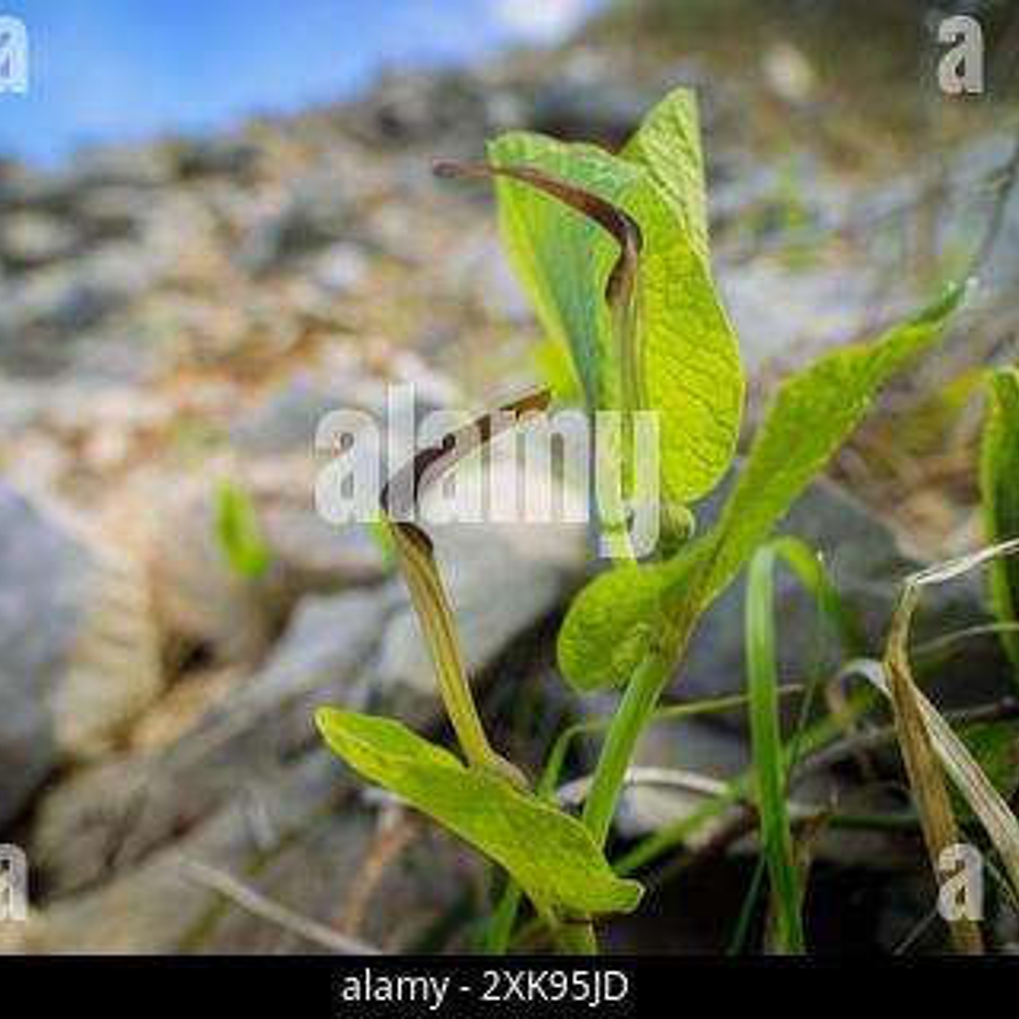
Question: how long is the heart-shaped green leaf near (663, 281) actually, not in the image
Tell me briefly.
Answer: Best guess, 0.061 m.

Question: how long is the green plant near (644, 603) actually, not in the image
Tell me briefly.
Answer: Best guess, 0.139 m.

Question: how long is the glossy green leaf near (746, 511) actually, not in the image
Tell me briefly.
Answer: Best guess, 0.085 m.

